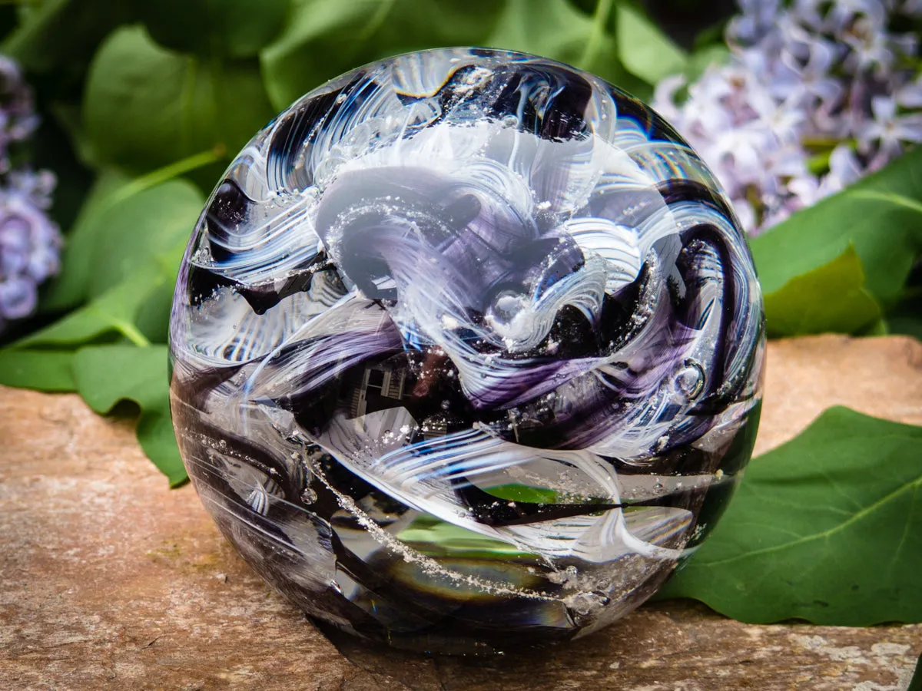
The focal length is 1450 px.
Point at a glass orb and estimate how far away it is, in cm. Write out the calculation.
Position in the image: (465, 353)
Opposite edges: (419, 648), (512, 54)
Apparent span = √((512 - 419)² + (648 - 54)²) = 601 px
Physical span ≈ 7.3 cm
Depth = focal length · physical span / apparent span = 1450 · 7.3 / 601 = 17.6 cm
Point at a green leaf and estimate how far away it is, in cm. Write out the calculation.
Position in the image: (166, 104)
Opposite edges: (84, 100), (271, 107)
Apparent span = √((271 - 84)² + (107 - 100)²) = 187 px
Physical span ≈ 4.0 cm
Depth = focal length · physical span / apparent span = 1450 · 4.0 / 187 = 31.0 cm
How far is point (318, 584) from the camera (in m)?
0.181
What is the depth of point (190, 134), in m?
0.317
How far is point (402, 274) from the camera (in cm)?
17.0
